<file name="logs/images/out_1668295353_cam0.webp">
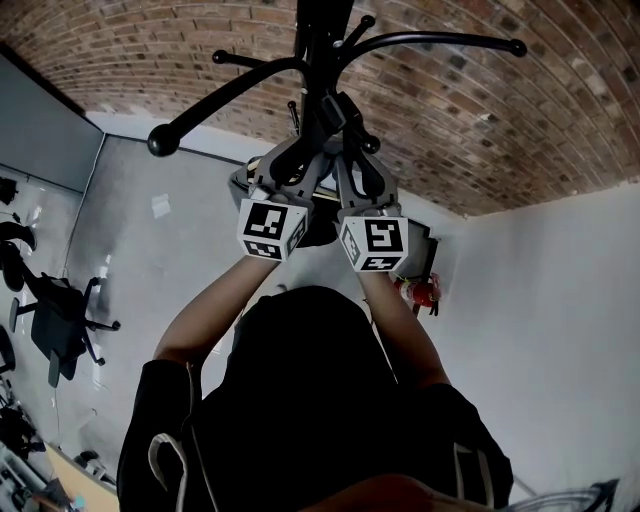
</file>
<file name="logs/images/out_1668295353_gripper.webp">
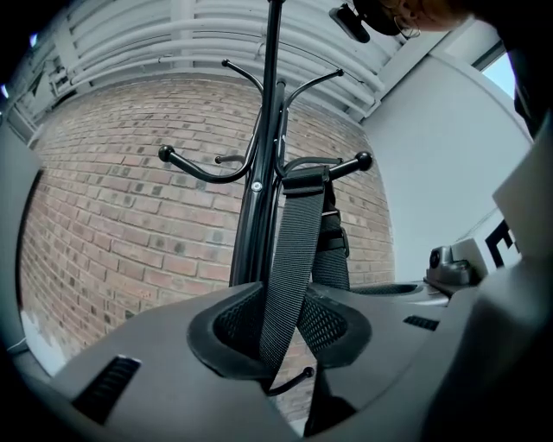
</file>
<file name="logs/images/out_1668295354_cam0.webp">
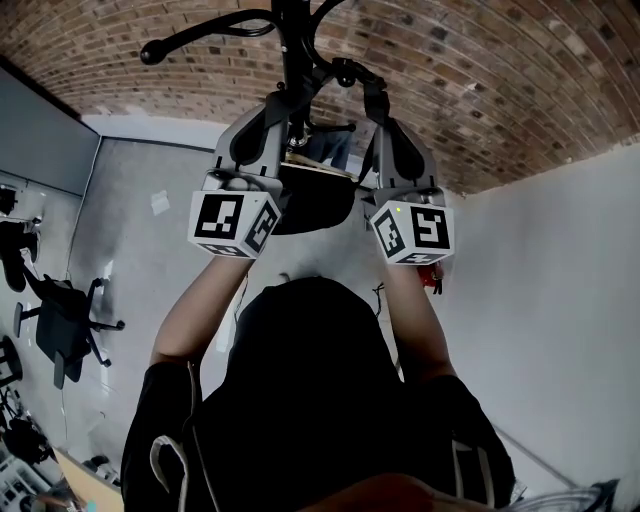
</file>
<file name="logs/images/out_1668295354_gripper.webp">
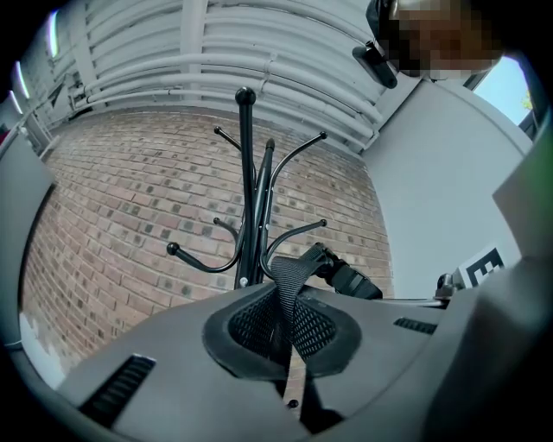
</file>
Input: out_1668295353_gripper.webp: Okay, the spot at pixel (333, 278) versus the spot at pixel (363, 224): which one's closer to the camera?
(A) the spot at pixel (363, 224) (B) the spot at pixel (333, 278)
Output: B
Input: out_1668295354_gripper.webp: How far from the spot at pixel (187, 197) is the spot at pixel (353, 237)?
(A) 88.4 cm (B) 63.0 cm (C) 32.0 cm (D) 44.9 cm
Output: A
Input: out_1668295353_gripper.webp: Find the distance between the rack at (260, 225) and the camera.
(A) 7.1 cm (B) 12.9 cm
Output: B
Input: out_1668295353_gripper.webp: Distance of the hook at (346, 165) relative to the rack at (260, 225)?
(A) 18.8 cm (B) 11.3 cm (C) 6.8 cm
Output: B
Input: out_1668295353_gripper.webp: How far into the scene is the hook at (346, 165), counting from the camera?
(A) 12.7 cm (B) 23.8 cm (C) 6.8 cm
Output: A
